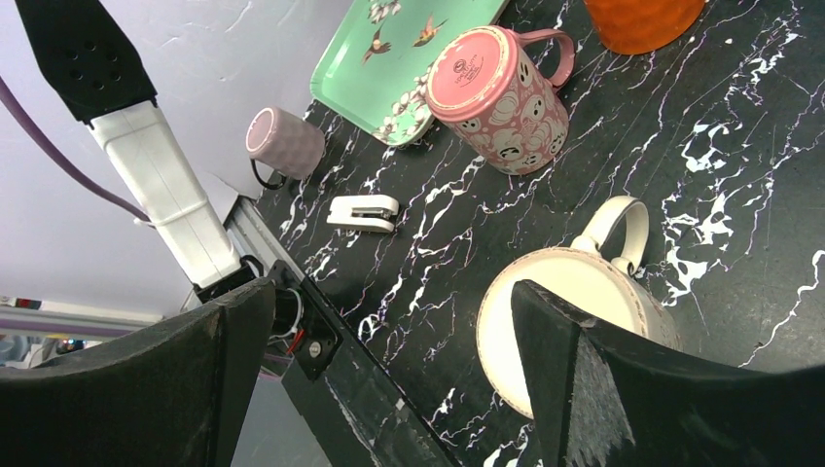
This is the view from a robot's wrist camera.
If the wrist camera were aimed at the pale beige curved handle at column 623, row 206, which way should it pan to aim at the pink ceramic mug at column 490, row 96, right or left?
left

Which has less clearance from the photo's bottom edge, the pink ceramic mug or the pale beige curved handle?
the pale beige curved handle

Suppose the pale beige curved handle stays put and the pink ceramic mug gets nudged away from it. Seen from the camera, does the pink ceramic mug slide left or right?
left

